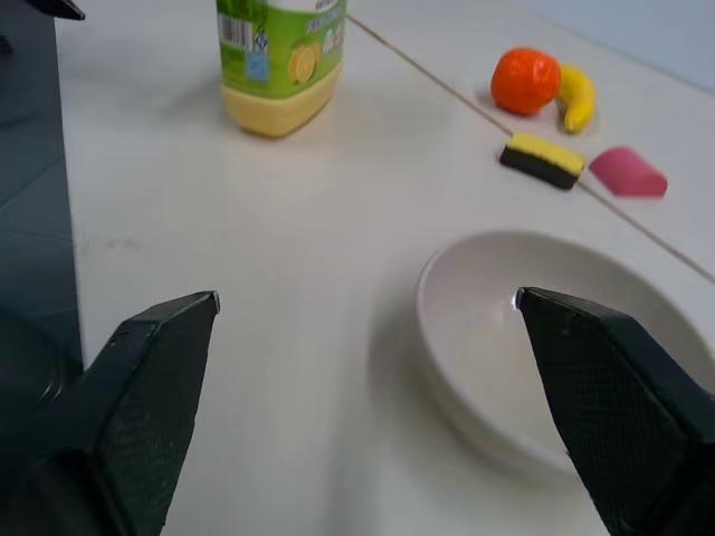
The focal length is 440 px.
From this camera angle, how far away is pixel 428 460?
19.6 centimetres

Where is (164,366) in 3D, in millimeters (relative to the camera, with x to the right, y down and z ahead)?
(-31, 16, 73)

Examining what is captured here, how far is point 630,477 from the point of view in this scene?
6.6 cm

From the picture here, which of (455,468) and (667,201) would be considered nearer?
(455,468)

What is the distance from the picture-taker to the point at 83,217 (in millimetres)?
274

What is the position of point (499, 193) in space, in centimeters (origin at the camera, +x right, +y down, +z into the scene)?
(11.8, -5.9, 34.9)

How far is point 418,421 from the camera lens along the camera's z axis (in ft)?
0.676

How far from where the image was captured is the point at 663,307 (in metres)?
0.209

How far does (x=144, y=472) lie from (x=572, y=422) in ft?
0.243

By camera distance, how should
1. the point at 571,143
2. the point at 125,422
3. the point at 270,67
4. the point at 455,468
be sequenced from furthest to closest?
1. the point at 571,143
2. the point at 270,67
3. the point at 455,468
4. the point at 125,422

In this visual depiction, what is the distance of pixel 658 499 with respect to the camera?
0.203 ft

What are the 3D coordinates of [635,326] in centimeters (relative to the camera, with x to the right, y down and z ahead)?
(4.8, 1.0, 7.4)

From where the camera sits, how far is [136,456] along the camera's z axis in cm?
6.3

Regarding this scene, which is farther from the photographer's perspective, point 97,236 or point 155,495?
point 97,236

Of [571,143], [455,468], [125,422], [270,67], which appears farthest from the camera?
[571,143]

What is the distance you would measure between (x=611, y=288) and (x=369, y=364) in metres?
0.132

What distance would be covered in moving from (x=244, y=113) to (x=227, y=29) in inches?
2.23

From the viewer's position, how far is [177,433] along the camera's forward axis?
0.251ft

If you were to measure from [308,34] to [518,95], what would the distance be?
23.3cm

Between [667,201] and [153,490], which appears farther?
[667,201]

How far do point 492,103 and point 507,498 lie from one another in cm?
39.5

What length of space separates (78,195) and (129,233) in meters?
0.053

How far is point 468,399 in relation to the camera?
0.550 feet
